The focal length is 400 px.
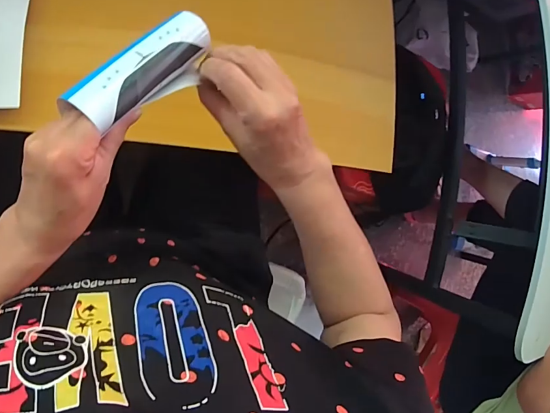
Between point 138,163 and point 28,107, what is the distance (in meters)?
0.24

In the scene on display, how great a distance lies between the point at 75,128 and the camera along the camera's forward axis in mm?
226

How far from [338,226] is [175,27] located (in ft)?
0.72

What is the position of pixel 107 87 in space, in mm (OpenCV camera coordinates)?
(-106, -78, 236)

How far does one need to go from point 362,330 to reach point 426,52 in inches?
39.03

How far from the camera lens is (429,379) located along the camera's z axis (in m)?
0.89

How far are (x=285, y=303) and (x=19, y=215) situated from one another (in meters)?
0.52

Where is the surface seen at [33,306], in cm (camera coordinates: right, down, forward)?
(-16.4, 7.4, 23.7)

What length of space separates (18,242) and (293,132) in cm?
22.4

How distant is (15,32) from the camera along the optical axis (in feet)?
0.99

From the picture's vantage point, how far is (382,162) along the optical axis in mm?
507

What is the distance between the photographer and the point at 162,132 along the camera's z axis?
1.327ft

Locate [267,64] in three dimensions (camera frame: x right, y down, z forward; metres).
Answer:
(-0.002, -0.105, 0.290)

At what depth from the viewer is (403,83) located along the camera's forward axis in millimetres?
631

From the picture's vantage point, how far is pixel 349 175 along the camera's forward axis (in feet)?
2.10

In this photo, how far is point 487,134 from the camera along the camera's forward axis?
4.722 ft

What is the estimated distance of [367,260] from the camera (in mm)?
394
